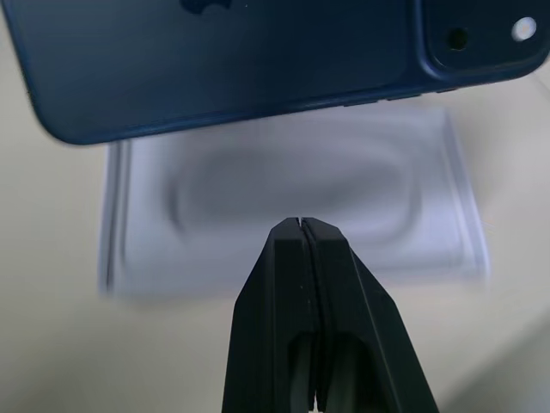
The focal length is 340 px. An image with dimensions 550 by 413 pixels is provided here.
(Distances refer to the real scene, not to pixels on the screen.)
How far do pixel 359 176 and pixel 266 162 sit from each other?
1.70 inches

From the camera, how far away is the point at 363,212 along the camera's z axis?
0.150 meters

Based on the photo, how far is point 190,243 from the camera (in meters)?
0.138

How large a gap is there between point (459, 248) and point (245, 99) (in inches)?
4.56

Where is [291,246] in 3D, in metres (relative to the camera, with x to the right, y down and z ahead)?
(0.005, 0.009, 0.074)

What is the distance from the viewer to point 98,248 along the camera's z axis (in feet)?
0.446

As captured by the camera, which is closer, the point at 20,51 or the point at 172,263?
the point at 20,51

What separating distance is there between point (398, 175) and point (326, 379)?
11.6cm

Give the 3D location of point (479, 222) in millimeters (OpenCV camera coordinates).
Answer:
(95, 7, 152)

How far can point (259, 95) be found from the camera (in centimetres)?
8.6

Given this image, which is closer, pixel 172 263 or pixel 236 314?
pixel 236 314

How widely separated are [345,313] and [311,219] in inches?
1.37

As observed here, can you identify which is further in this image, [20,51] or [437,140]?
[437,140]

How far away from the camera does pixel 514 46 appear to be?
0.274 feet

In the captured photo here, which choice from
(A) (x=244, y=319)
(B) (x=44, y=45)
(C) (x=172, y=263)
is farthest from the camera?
(C) (x=172, y=263)

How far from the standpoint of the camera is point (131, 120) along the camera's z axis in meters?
0.090

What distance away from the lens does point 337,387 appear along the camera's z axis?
0.202ft

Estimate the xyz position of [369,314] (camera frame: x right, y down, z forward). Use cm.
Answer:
(1.8, 1.9, 6.0)

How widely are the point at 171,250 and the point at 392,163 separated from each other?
0.107 metres

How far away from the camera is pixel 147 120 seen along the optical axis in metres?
0.090

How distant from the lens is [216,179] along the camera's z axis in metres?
0.148

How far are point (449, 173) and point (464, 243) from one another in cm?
3.4

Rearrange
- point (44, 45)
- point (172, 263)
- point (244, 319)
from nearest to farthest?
point (244, 319) → point (44, 45) → point (172, 263)
